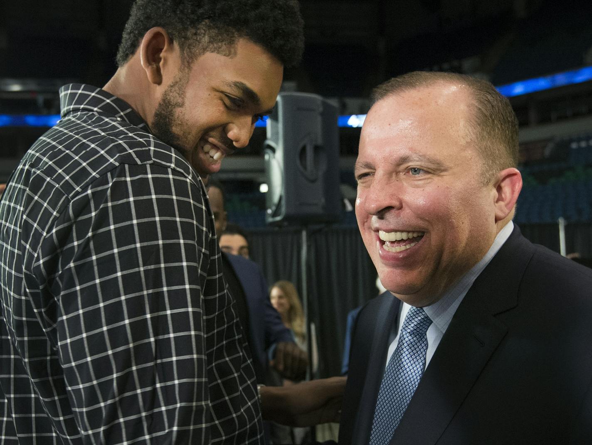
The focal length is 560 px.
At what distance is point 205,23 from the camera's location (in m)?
1.12

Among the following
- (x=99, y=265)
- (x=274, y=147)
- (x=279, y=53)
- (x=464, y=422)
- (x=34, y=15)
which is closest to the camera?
(x=99, y=265)

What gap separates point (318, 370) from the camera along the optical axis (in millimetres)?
5531

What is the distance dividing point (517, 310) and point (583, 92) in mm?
13334

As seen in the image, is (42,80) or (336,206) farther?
(42,80)

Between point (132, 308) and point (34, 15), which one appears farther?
point (34, 15)

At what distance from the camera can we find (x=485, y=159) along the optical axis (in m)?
1.11

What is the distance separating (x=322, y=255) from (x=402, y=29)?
9555 millimetres

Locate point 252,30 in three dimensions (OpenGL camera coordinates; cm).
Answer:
(-9, 39, -114)

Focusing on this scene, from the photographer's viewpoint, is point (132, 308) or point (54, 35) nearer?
point (132, 308)

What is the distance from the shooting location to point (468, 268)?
117 centimetres

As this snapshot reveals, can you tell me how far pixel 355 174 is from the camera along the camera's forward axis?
124 centimetres

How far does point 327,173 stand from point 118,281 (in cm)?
306

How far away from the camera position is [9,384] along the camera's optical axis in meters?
0.98

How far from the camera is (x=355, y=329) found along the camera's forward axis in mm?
1542

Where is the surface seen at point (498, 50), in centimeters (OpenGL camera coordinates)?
(510, 434, -1398)

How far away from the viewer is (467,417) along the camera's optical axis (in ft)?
3.30

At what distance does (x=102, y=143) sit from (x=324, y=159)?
2.95 metres

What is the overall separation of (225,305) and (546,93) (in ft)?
45.1

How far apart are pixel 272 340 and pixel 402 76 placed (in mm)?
1804

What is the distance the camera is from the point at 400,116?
1.13 m

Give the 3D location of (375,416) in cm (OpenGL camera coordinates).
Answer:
(18, -43, -123)

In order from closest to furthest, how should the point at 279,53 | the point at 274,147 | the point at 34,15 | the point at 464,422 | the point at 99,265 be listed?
the point at 99,265, the point at 464,422, the point at 279,53, the point at 274,147, the point at 34,15
